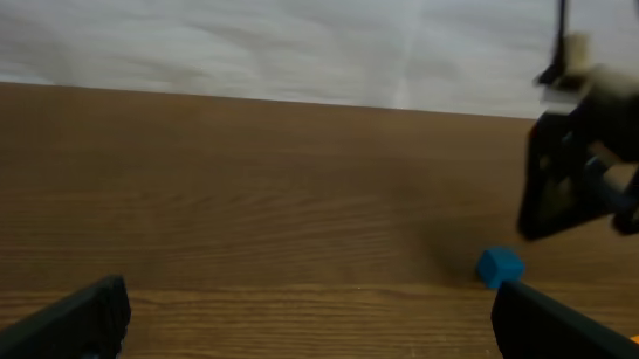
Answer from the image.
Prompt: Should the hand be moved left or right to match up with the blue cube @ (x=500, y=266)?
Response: right

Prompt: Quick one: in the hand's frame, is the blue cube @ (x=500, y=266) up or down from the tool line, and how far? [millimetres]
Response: down: 158

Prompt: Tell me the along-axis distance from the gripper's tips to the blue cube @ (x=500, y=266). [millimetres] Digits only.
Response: 198

